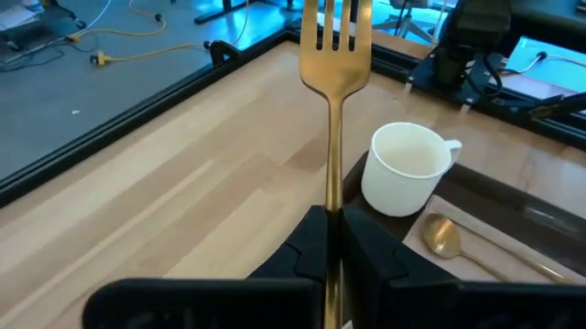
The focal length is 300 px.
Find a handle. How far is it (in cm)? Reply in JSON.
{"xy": [491, 270], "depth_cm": 31.9}
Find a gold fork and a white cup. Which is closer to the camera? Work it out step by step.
Gold fork: at (334, 68), depth ~ 11.9 cm
White cup: at (412, 155), depth ~ 36.2 cm
Comparison: 11.9 < 36.2
Closer: gold fork
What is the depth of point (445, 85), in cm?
53.4
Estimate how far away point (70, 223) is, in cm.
37.0
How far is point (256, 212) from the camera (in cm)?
38.4
